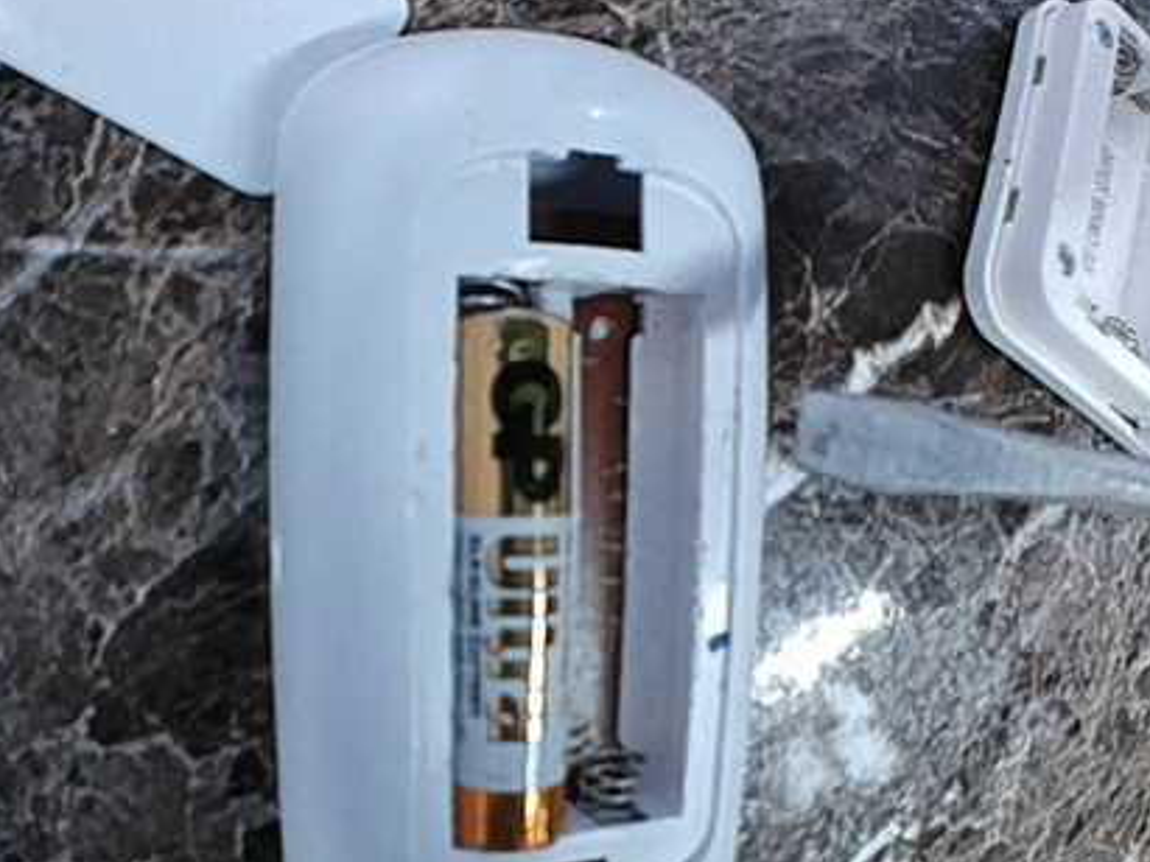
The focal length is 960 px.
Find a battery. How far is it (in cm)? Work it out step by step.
Pixel: (519, 421)
Opposite edges: (510, 850), (518, 307)
Apparent size = √((518 - 510)² + (850 - 307)²) = 543 px
Physical size ≈ 4.3 cm
Distance from the camera = focal length × physical size / apparent size = 960 × 4.3 / 543 = 7.6 cm
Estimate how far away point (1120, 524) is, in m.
0.120
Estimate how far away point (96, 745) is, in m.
0.086
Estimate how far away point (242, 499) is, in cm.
8.7
